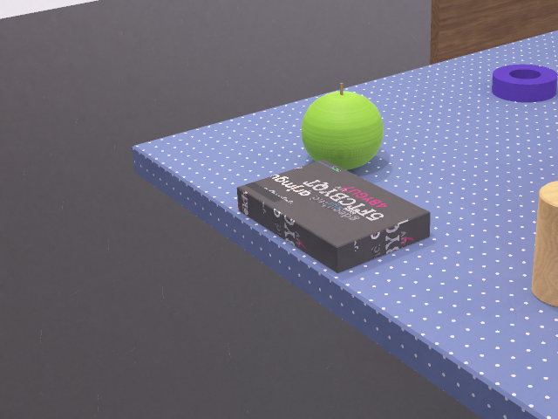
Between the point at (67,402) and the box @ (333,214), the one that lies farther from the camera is the point at (67,402).
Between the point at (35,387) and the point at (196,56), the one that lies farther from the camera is the point at (196,56).
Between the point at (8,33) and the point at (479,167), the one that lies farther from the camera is the point at (8,33).
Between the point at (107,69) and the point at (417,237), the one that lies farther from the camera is the point at (107,69).
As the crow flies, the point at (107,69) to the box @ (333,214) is 12 feet.
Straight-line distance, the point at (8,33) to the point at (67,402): 10 feet.
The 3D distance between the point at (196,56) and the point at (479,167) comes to 12 feet.
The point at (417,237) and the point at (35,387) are 5 feet apart.
